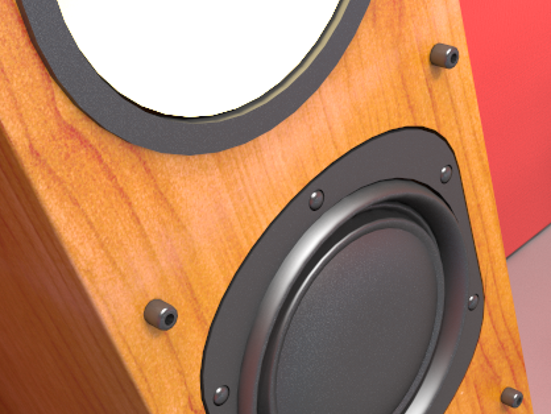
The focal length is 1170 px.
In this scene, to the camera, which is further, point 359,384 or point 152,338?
point 359,384

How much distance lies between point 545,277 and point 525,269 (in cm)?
3

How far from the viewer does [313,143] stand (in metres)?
0.44

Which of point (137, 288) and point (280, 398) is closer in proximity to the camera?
point (137, 288)

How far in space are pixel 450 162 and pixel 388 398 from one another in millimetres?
108

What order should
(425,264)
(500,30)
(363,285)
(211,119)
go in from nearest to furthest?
(211,119) < (363,285) < (425,264) < (500,30)

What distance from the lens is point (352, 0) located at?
1.41 ft

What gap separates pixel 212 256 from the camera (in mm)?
420

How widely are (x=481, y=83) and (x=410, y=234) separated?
848 millimetres

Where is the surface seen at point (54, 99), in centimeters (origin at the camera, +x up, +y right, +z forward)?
(3, -7, 35)

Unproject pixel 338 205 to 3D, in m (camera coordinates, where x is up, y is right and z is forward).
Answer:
(0.00, 0.02, 0.46)

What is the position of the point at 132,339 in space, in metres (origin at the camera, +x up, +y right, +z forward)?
(-0.05, -0.05, 0.40)

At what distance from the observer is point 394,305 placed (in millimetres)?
498

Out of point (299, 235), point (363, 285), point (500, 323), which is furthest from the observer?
point (500, 323)

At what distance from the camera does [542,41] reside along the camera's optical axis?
1.35 metres

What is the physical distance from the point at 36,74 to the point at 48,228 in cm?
5

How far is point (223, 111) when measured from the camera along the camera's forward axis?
40cm

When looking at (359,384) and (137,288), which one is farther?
(359,384)

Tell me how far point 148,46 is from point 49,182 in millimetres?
58

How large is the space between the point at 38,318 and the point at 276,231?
3.8 inches

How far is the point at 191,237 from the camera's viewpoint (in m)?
0.41

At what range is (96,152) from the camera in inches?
14.5

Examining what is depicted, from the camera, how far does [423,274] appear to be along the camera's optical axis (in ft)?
1.68
